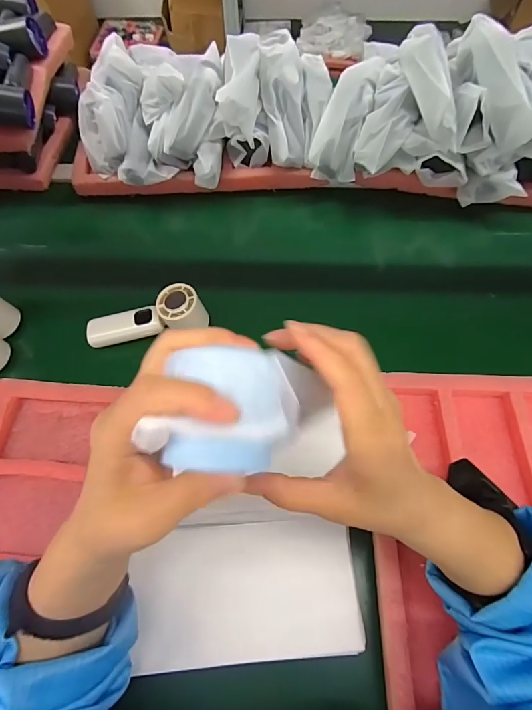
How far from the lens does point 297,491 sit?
0.219 m

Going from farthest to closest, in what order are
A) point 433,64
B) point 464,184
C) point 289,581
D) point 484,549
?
point 464,184 → point 433,64 → point 289,581 → point 484,549

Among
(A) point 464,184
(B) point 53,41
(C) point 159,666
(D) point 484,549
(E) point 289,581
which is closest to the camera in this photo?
(D) point 484,549

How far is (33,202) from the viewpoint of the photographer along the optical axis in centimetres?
70.5

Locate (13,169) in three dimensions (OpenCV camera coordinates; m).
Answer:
(-0.431, -0.316, 0.645)

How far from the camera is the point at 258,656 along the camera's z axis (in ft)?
1.240

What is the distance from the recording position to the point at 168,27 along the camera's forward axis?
218.5 cm

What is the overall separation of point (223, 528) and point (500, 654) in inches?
10.45

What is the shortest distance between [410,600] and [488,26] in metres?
0.756

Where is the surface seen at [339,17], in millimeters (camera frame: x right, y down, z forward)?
(388, -1792, 2007)

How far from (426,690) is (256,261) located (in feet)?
2.431

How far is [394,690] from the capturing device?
319 millimetres

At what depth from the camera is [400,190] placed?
64.6 centimetres

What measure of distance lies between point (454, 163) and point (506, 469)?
447 mm

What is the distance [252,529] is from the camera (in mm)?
430

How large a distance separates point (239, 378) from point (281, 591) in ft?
1.126

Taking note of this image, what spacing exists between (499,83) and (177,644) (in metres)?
0.801

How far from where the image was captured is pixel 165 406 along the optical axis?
164 mm

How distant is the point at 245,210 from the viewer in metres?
0.726

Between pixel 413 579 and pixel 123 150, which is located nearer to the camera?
pixel 413 579

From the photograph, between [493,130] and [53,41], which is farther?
[53,41]

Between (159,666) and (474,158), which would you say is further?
(474,158)

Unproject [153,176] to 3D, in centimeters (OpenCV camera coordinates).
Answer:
(-18.1, -28.6, 60.7)
